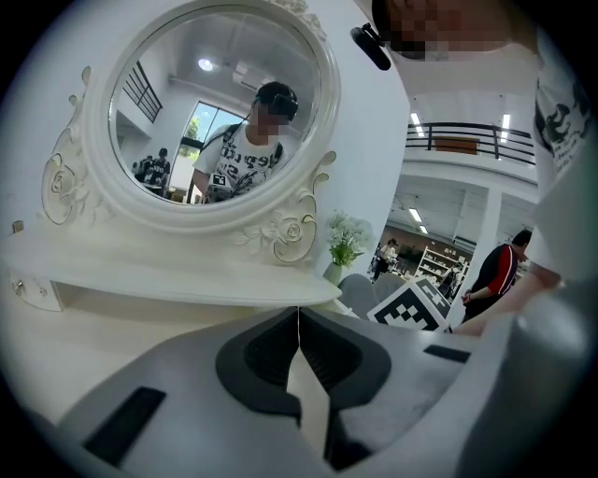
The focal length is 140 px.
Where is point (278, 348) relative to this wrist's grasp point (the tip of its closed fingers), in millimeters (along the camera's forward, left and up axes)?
(-33, 21, -18)

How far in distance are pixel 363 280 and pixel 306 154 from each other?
0.706 metres

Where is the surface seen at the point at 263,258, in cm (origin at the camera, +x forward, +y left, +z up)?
(32.4, 8.2, -4.6)

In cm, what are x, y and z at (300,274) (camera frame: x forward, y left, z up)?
(35.6, -0.4, -9.4)

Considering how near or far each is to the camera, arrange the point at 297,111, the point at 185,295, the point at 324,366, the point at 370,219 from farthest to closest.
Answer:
the point at 370,219 > the point at 297,111 > the point at 185,295 > the point at 324,366

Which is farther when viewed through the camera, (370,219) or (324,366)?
(370,219)

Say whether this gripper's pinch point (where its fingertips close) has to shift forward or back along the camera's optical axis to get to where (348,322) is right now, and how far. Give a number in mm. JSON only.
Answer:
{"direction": "back", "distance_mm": 32}

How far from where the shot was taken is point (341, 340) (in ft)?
0.206

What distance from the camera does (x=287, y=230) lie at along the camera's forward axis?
316 mm

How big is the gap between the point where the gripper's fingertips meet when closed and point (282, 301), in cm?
13.7

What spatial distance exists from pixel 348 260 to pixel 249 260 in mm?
257

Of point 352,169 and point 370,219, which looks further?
point 370,219

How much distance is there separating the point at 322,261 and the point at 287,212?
8.32 inches

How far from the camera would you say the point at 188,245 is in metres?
0.226

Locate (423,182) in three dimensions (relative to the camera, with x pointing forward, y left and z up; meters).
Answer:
(2.114, -2.427, 1.097)

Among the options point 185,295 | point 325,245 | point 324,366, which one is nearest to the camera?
point 324,366

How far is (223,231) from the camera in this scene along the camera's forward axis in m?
0.254

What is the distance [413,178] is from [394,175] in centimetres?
240.5

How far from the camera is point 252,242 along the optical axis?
0.978ft

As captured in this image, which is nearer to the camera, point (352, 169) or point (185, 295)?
point (185, 295)

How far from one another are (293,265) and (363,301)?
55.7 cm

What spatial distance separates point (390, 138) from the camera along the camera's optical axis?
21.22 inches

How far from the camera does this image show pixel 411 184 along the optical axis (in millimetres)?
2449

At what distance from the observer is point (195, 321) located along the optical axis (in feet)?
0.672

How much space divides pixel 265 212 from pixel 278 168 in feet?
0.323

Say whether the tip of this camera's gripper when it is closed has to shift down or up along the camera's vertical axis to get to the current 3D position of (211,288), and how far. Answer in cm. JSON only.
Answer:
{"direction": "down", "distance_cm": 2.7}

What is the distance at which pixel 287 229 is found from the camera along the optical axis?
0.316 metres
